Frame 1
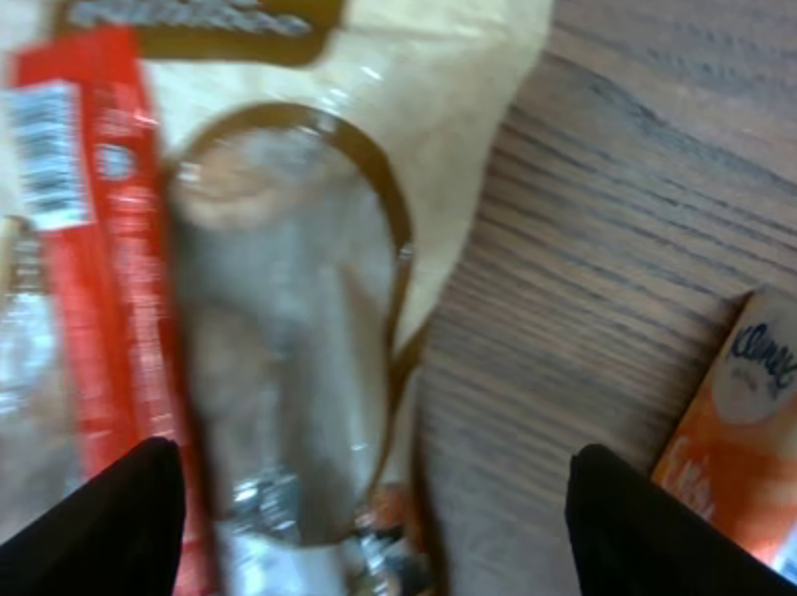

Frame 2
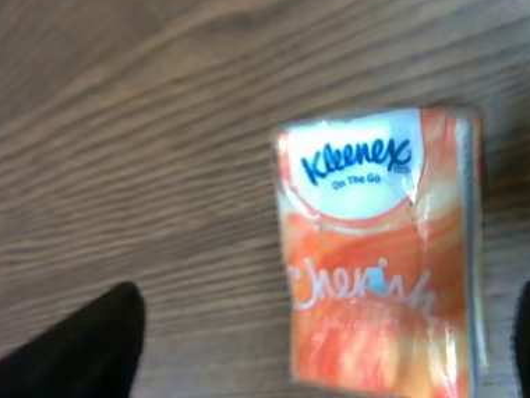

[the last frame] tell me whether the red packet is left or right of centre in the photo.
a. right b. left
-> a. right
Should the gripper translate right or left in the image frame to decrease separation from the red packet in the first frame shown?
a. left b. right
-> a. left
